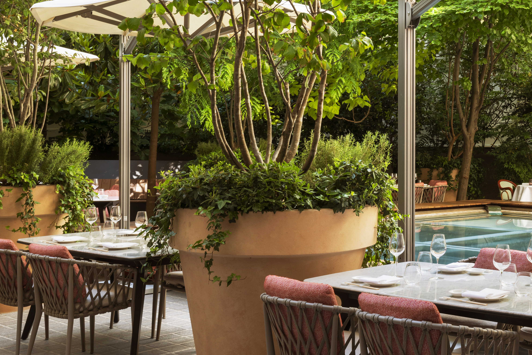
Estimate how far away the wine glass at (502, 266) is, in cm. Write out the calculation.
Edges: (499, 244), (508, 288)
Real span ≈ 22.8 cm
Span in pixels = √((508 − 499)² + (288 − 244)²) = 45 px
Focal length ≈ 880 px
Distance from the camera = focal length × real span / span in pixels = 880 × 22.8 / 45 = 445.9 cm
